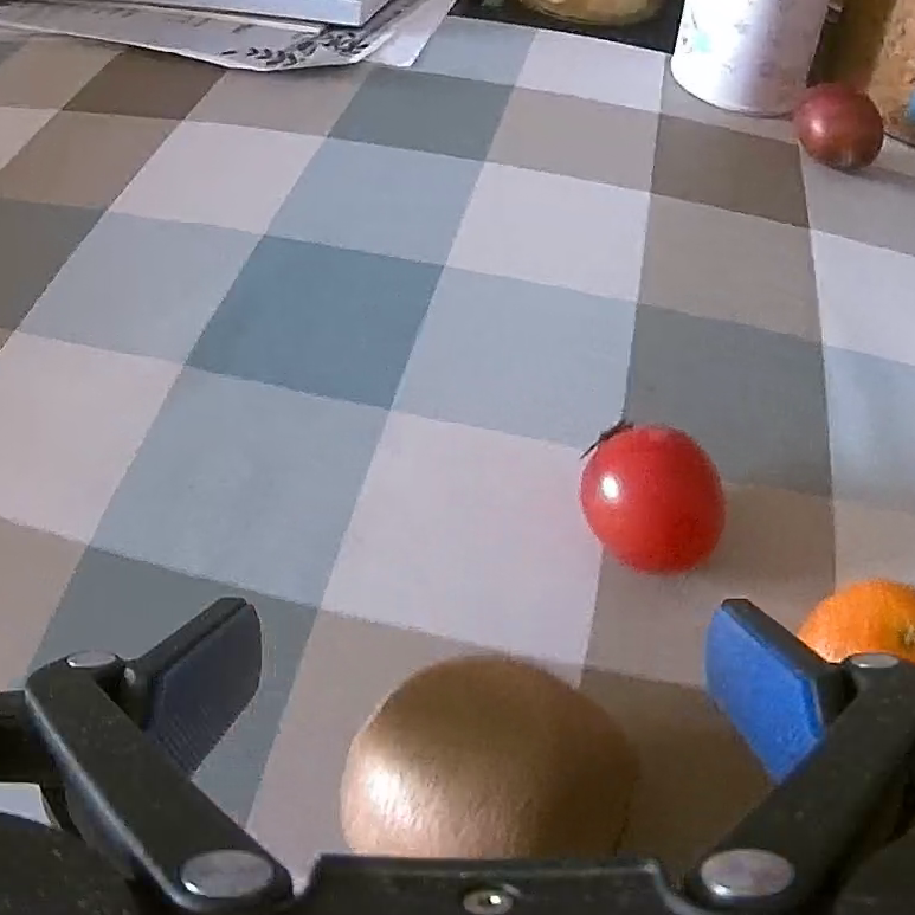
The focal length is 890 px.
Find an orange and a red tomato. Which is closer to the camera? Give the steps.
Orange: at (869, 616), depth ~ 18.4 cm
Red tomato: at (651, 487), depth ~ 20.7 cm
Depths: 18.4 < 20.7
Answer: orange
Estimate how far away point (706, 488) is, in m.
0.211
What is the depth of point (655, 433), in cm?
21.4
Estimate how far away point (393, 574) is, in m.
0.217
